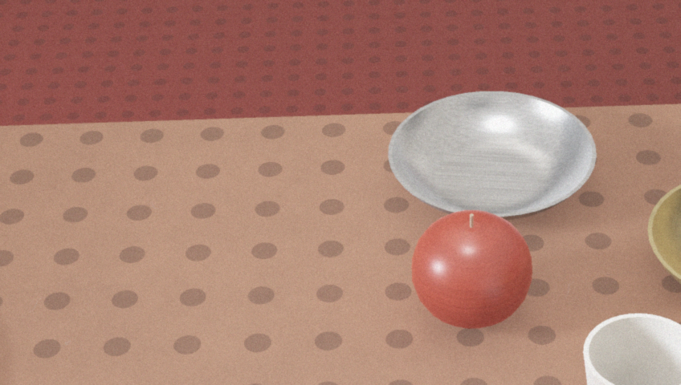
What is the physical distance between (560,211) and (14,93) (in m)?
1.48

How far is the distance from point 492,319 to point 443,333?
1.74 inches

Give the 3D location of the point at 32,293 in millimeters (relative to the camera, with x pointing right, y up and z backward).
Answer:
(-225, -74, -1241)

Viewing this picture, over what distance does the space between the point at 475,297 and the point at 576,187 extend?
16.2cm

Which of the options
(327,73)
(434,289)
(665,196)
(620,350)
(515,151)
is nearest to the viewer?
(620,350)

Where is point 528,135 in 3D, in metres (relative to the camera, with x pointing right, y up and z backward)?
(0.149, 0.045, -1.346)

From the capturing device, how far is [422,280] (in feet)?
3.80

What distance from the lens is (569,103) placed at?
2505 millimetres

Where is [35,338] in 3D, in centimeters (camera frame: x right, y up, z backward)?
(-21.6, -10.3, -120.3)

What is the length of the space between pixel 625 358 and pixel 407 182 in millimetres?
267

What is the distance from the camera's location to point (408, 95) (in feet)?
8.34

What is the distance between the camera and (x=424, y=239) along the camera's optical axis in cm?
116.8

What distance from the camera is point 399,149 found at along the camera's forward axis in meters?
1.32

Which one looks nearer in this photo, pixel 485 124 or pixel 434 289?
pixel 434 289

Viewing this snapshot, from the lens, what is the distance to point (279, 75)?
2.60m

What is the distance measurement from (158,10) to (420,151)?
1.50 metres

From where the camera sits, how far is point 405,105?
99.29 inches

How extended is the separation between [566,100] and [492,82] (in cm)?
11.9

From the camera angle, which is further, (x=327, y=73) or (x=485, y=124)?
(x=327, y=73)

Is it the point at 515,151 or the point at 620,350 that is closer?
the point at 620,350

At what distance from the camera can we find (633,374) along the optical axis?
3.581 feet

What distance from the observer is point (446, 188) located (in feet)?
4.29

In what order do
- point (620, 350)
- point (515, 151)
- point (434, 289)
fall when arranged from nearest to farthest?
point (620, 350)
point (434, 289)
point (515, 151)
